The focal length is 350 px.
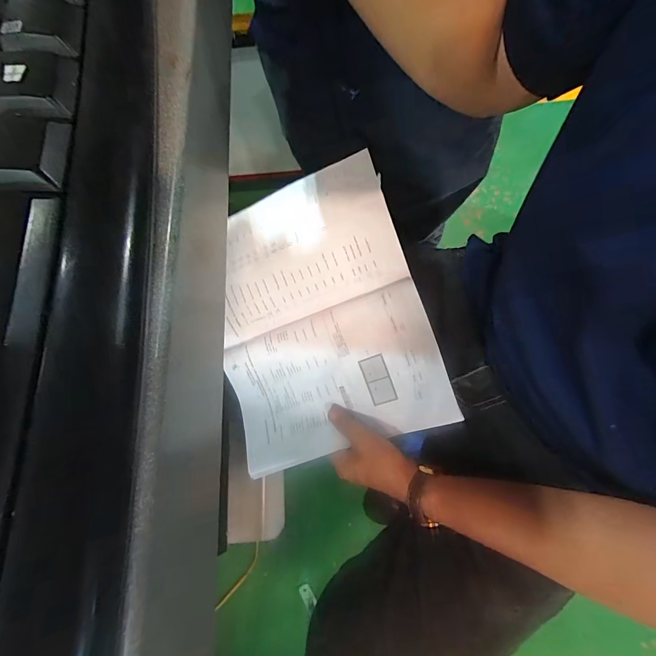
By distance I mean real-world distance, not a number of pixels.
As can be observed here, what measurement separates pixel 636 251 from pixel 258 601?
1.19m

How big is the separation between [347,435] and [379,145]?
1.378ft

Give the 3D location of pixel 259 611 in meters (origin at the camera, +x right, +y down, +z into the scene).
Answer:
(-0.191, 0.793, 0.966)

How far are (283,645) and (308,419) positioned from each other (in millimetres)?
838

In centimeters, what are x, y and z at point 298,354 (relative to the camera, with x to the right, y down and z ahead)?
(-4.2, 3.7, 48.6)

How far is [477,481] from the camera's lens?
1.245ft

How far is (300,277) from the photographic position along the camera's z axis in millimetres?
470

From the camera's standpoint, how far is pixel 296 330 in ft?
1.59

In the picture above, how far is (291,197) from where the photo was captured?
0.47m

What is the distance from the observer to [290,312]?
0.49 m

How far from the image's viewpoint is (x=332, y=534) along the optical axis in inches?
40.90

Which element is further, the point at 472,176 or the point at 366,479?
the point at 472,176

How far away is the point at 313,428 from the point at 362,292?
201 mm

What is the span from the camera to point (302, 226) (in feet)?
1.52

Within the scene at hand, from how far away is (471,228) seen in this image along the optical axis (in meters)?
1.41

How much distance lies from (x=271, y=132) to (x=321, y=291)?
902 millimetres

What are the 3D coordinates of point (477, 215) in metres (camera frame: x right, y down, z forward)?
(0.607, -0.456, 1.401)

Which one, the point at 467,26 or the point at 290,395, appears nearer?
the point at 467,26

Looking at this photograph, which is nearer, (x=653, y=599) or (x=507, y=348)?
(x=653, y=599)

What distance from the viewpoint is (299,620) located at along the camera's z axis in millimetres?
932

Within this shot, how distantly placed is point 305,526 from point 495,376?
908mm

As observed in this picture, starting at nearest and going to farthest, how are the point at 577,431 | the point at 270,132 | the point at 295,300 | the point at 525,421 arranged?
the point at 577,431
the point at 525,421
the point at 295,300
the point at 270,132

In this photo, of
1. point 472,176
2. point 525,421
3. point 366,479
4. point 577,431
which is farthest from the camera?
point 472,176
